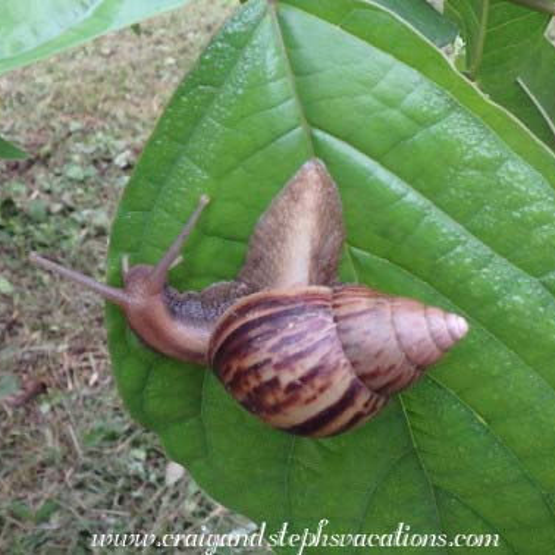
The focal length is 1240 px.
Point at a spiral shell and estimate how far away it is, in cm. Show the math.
Position in the image: (326, 353)
Opposite edges: (212, 364), (464, 332)
Size in pixels = sqrt((464 - 212)**2 + (364 - 332)**2) = 254 px
True size ~ 7.2 cm
Depth = focal length * true size / size in pixels = 1240 * 7.2 / 254 = 35.1 cm
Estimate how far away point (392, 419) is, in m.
0.347
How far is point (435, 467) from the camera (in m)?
0.342
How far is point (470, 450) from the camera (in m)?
0.340
